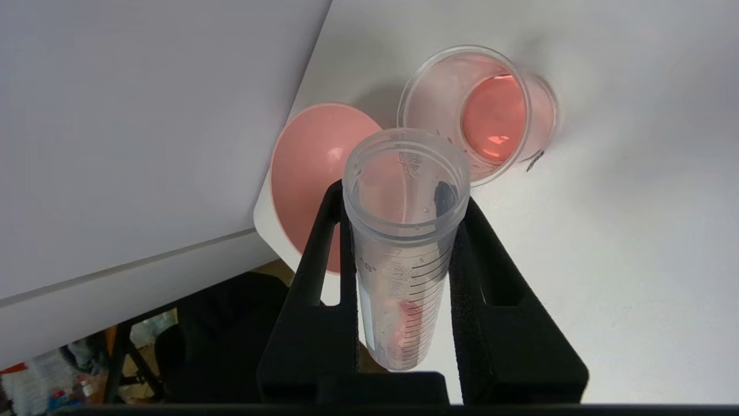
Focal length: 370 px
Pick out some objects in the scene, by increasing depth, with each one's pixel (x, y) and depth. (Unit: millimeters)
1. clear plastic cup: [500, 115]; 300 mm
2. pink bowl: [311, 152]; 362 mm

